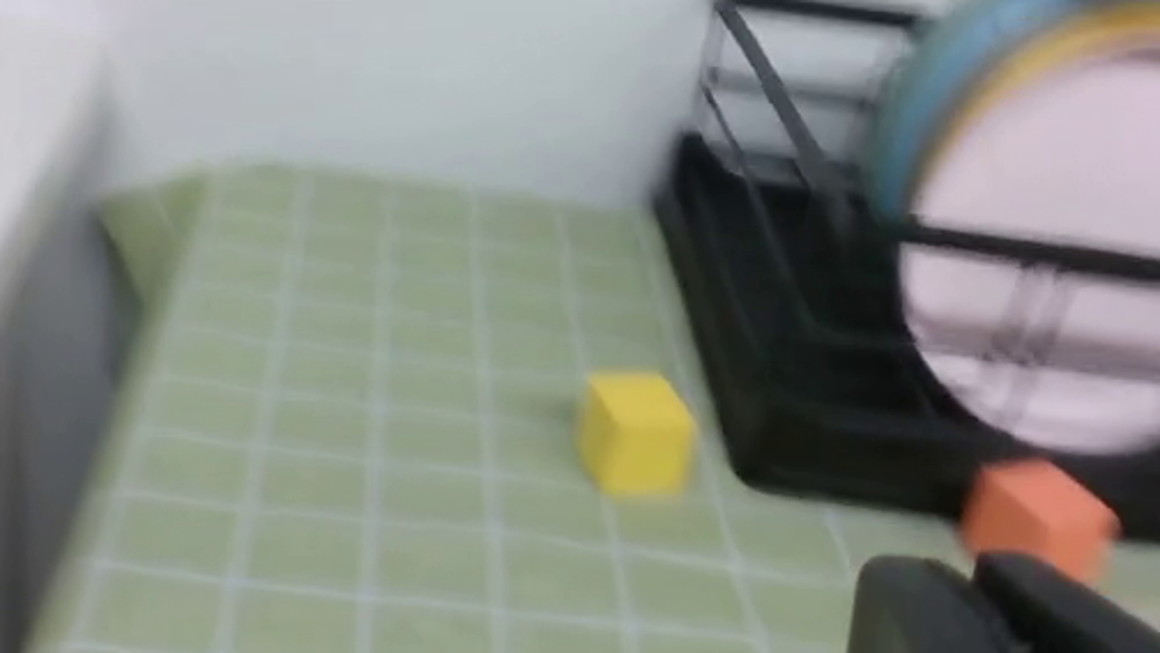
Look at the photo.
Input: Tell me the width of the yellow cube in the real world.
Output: Measured across, the yellow cube comes to 5.0 cm.
